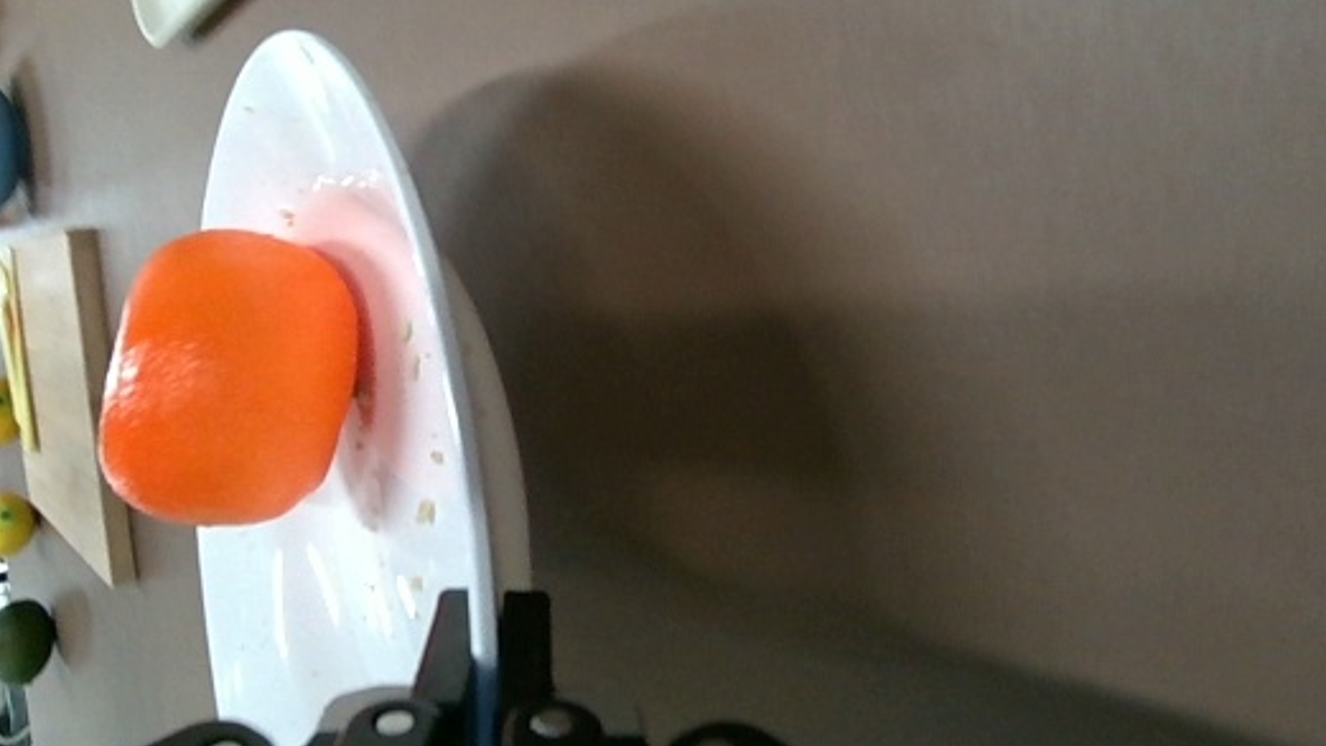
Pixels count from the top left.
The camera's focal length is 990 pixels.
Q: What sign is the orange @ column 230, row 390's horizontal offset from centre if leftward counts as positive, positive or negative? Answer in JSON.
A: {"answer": "positive"}
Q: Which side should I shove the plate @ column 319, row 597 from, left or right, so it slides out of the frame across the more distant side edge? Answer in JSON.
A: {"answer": "left"}
